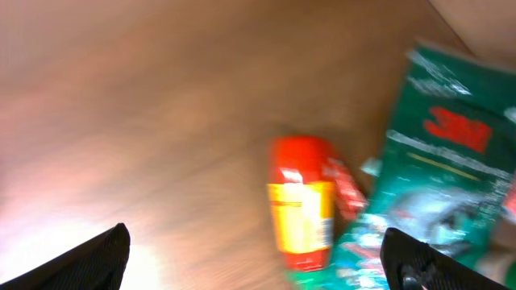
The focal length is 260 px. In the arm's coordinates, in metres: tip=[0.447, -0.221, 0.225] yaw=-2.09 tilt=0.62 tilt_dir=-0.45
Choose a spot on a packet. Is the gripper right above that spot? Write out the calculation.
Packet: pixel (448, 158)
Spot straight below the gripper: (265, 207)
Offset right in the image ~ 0.191 m
Offset up in the image ~ 0.053 m
Image right, in the arm's axes = (cos(yaw), sin(yaw)) = (cos(-2.09), sin(-2.09)) = (-0.496, -0.868)
Image up, in the arm's axes = (-sin(yaw), cos(yaw)) = (0.868, -0.496)
Move = offset right * image right + offset up * image up = 0.191 * (-0.496, -0.868) + 0.053 * (0.868, -0.496) = (-0.049, -0.192) m
Target = tip + move = (0.447, -0.221) + (-0.049, -0.192) = (0.398, -0.413) m
Length of the move = sqrt((-0.049)**2 + (-0.192)**2) = 0.198 m
Lined up (within 0.02 m)? 0.198 >= 0.02, so no
